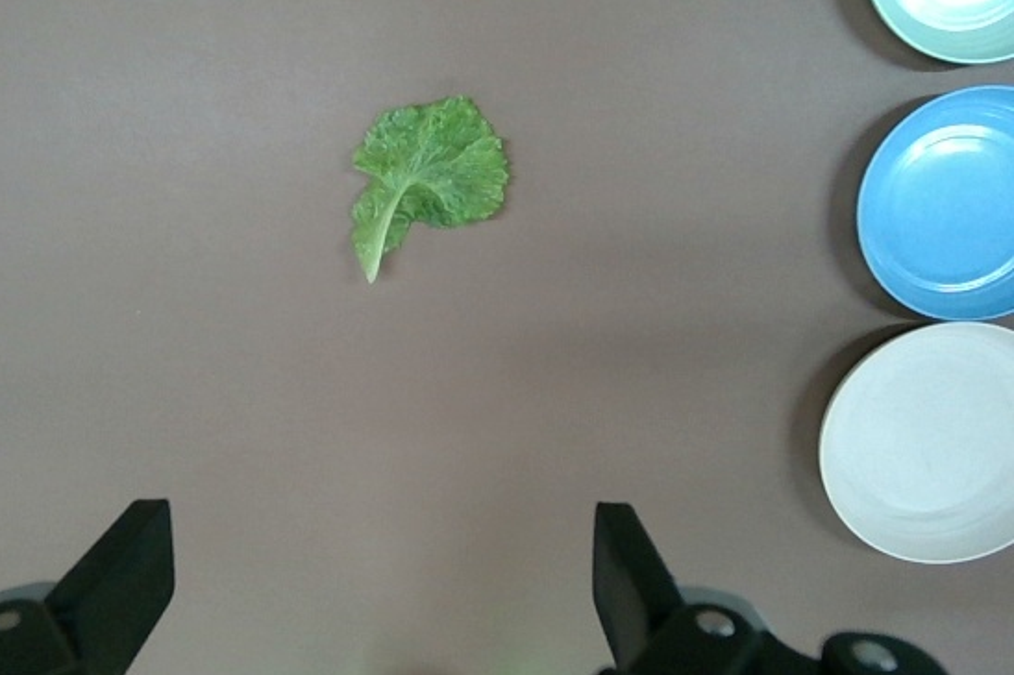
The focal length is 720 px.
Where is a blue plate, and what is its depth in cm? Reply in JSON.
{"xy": [937, 185], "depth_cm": 61.3}
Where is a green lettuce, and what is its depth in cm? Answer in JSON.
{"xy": [432, 161], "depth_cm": 61.6}
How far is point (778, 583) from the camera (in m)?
0.68
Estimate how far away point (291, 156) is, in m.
0.63
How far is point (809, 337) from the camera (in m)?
0.64
